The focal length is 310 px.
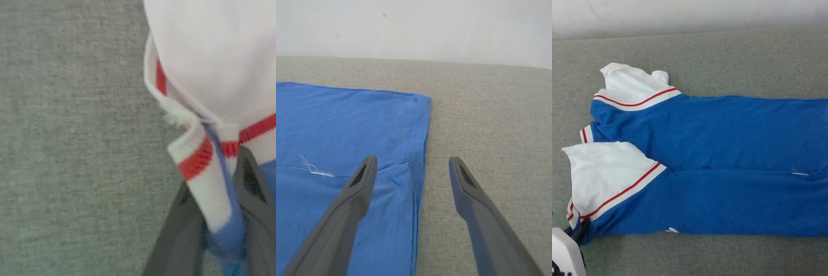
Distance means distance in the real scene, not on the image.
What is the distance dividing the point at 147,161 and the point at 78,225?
0.092 ft

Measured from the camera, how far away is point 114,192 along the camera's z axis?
4.09 inches

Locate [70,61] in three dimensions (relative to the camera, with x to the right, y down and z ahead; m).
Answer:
(-0.020, -0.024, 0.108)

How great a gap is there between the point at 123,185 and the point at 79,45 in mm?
47

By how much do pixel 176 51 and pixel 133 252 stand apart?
66 millimetres

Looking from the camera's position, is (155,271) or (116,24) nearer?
(155,271)

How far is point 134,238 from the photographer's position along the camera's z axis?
0.10m

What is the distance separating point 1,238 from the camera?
106mm

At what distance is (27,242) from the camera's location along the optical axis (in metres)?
0.10

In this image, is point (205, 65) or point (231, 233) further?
point (205, 65)

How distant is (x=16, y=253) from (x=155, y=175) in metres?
0.05

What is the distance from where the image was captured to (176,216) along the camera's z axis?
0.247 ft

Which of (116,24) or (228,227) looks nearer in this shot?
(228,227)

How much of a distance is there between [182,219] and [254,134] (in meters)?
0.04

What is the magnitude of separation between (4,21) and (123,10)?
0.04 meters

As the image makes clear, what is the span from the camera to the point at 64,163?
10.6cm

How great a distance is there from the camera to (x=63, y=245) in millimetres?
104

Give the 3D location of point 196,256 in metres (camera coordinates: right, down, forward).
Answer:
(0.012, 0.025, 0.065)

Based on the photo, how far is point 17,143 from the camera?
107 mm

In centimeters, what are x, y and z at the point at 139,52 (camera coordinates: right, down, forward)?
(0.1, -2.8, 10.7)

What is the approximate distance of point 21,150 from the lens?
10.7cm
